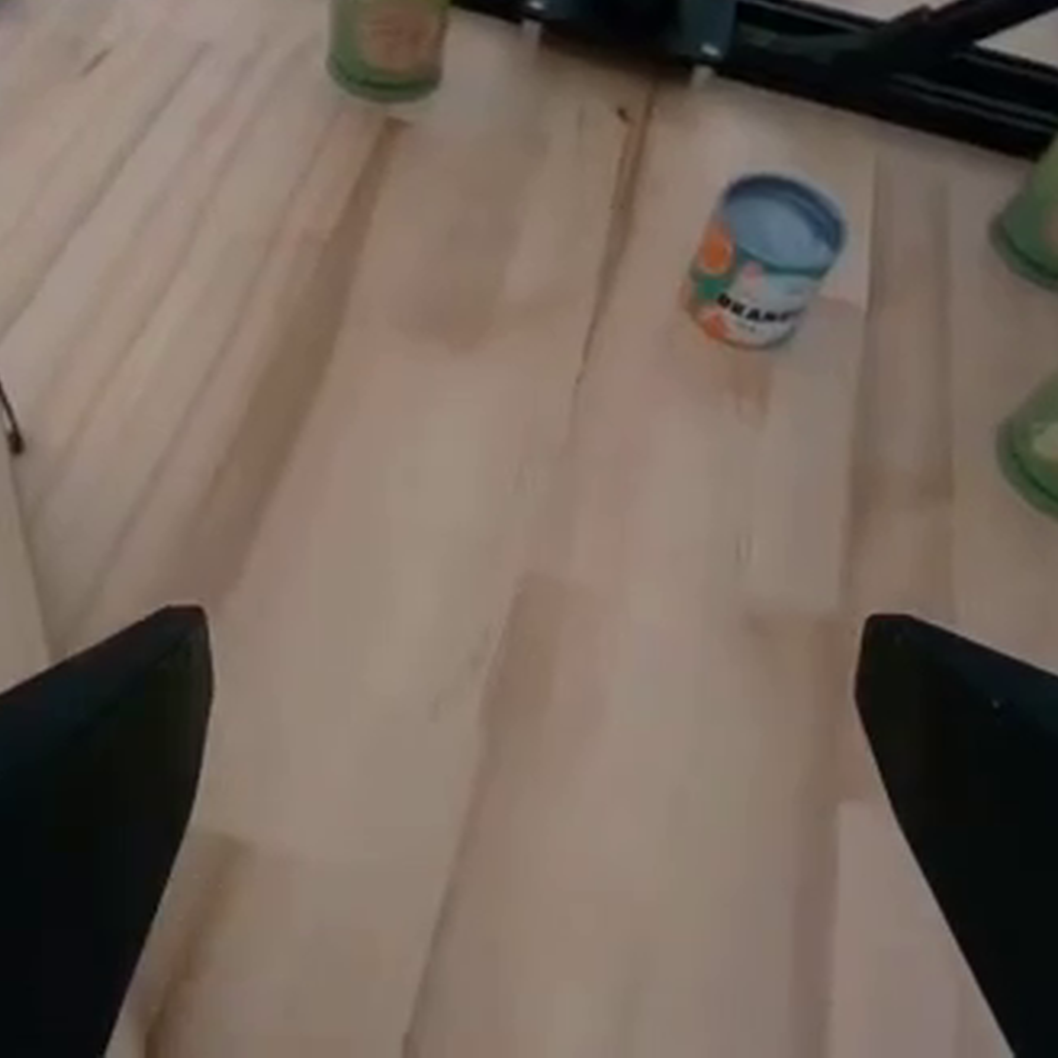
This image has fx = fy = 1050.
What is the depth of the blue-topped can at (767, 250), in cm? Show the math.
Physical size: about 8.2 cm
Edge pixels: (724, 338), (800, 185)
Size in pixels = sqrt((800 - 724)^2 + (338 - 185)^2) = 171 px
Depth = focal length * physical size / size in pixels = 1050 * 8.2 / 171 = 50.4 cm
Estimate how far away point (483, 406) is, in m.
0.485
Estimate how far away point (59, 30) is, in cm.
59.7
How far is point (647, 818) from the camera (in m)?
0.389
